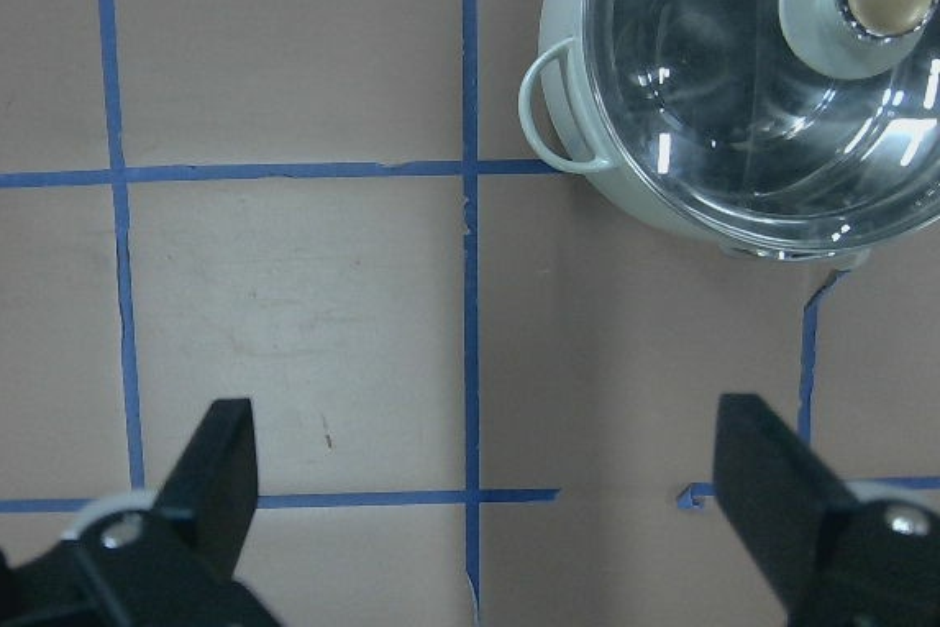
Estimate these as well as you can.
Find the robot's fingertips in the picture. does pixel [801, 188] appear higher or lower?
higher
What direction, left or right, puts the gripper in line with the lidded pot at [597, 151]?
right
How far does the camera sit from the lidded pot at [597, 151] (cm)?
40.9 cm
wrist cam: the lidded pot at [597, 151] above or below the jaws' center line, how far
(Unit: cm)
up 2.8 cm
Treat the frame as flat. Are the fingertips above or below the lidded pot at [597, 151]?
below
